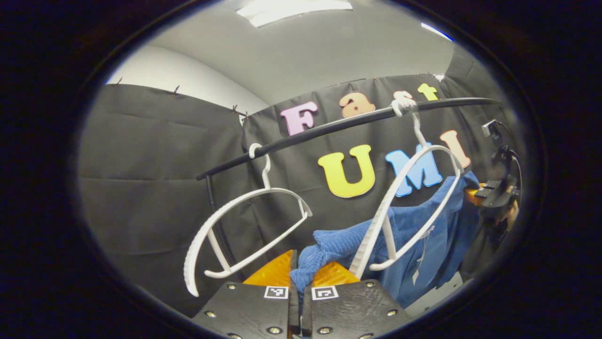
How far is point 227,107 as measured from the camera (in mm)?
1318

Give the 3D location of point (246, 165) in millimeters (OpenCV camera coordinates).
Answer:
(-423, -52, 1117)

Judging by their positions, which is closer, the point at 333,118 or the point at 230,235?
the point at 230,235

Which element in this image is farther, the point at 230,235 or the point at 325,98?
the point at 325,98

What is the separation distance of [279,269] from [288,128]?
1110mm

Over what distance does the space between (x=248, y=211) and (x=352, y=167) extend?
757 millimetres

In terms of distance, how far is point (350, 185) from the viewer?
78.6 centimetres

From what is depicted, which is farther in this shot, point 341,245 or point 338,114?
point 338,114

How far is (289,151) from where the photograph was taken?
3.330 ft

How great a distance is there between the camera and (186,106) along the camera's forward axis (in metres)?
0.80

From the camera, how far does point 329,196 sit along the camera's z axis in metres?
0.82

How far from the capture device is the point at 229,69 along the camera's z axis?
5.383ft

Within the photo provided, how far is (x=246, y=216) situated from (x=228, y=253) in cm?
64.0

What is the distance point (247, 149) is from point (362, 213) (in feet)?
3.25

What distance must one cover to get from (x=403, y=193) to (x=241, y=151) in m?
1.21

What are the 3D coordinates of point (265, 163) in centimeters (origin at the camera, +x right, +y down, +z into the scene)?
(-25.5, -6.2, 104.2)

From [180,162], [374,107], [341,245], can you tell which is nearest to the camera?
[341,245]

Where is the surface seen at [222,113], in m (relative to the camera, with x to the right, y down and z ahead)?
(-0.712, -0.592, 1.135)

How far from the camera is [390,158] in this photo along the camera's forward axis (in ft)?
2.47

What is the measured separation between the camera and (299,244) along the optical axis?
0.78m

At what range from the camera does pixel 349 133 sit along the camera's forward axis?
880 mm

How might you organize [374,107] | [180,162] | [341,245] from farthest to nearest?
[374,107] → [180,162] → [341,245]

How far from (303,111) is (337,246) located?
3.805 ft
